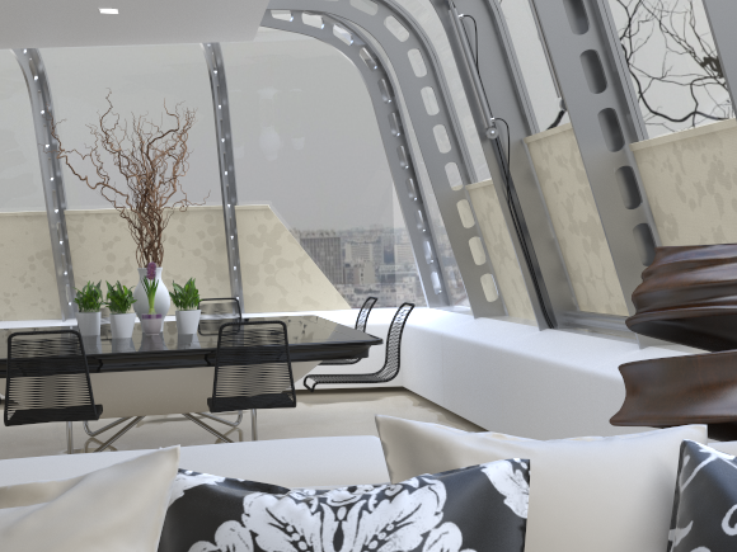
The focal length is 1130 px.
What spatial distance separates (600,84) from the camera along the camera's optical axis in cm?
553

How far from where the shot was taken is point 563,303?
6.95 metres

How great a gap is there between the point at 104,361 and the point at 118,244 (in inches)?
179

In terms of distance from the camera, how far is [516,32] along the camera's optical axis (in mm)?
6621

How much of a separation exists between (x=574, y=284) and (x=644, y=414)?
3818 mm

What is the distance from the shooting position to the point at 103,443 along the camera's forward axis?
7855 mm

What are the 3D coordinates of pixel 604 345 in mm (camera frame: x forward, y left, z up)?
(5909, -1251, -371)

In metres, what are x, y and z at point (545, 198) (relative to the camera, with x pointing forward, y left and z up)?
(6.86, -1.09, 0.48)

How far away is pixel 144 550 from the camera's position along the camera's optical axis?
1559 millimetres

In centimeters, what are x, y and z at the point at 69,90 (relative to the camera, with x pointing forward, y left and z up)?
(1014, 262, 163)

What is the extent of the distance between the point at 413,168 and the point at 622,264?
189 inches

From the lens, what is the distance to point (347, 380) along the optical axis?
7.11 meters

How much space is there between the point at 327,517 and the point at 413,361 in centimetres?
797

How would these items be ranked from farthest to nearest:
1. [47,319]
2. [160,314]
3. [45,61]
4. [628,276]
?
1. [47,319]
2. [45,61]
3. [160,314]
4. [628,276]

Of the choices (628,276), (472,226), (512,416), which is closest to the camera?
(628,276)

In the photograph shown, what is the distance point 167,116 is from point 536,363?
5.11 meters

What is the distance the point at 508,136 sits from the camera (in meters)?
6.80

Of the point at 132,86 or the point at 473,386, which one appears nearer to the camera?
the point at 473,386

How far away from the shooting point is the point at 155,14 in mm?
7752

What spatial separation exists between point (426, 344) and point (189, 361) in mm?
3206

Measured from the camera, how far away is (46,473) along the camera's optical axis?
2079 millimetres

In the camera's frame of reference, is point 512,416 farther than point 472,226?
No

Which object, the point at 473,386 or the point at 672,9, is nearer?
the point at 672,9
